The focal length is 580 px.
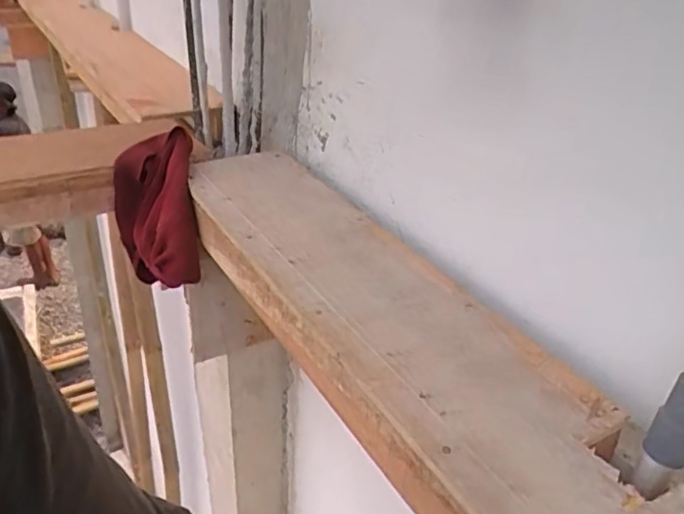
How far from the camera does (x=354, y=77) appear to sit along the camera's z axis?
76.2 centimetres

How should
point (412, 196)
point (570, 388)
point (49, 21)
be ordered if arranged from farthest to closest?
point (49, 21) → point (412, 196) → point (570, 388)

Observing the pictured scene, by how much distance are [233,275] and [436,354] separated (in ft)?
0.995

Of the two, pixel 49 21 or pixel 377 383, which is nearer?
pixel 377 383

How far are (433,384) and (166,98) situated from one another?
106.9 cm

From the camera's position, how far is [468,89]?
514 mm

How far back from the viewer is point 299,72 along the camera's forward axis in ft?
2.985

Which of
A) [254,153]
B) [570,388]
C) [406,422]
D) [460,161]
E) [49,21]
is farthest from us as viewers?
[49,21]

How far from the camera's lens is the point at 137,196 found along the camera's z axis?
0.823 metres

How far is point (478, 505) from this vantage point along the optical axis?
414 mm

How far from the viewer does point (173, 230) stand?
2.584ft

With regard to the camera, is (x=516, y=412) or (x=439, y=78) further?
(x=439, y=78)

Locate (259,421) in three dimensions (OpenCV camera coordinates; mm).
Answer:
(-178, 351, 1249)

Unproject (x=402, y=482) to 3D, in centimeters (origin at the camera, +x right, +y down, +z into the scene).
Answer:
(5.1, 18.8, 48.7)

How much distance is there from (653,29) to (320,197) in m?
0.585

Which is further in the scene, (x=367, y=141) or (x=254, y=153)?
(x=254, y=153)

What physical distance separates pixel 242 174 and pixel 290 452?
71.8cm

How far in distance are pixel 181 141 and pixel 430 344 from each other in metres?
0.502

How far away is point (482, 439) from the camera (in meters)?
0.464

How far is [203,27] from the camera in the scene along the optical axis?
904mm

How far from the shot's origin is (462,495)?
0.425 m

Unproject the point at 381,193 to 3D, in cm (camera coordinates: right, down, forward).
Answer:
(5.7, -9.0, 82.6)

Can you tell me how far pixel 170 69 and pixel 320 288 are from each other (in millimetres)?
924
